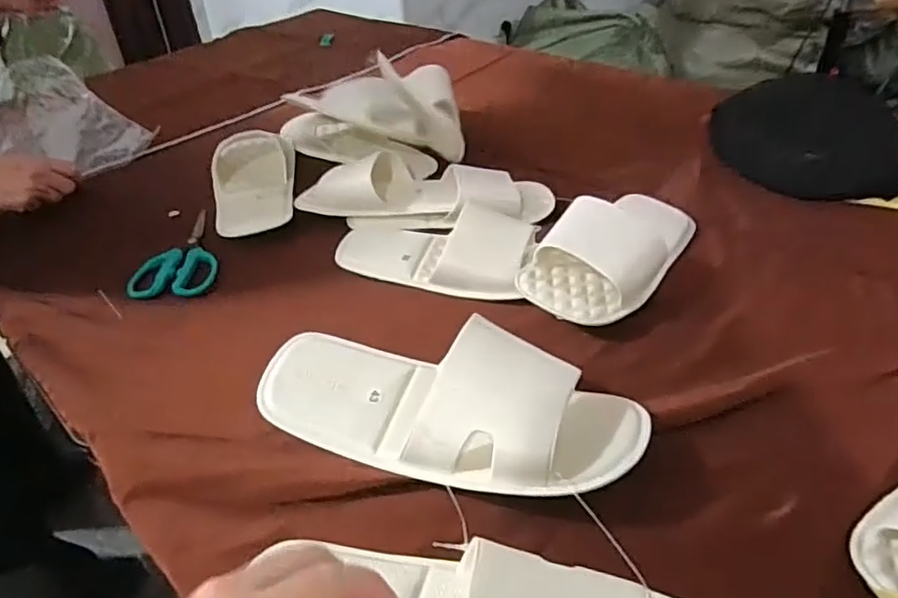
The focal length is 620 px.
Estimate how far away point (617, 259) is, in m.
0.545
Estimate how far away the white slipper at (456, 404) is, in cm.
43.5
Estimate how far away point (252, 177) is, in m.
0.760
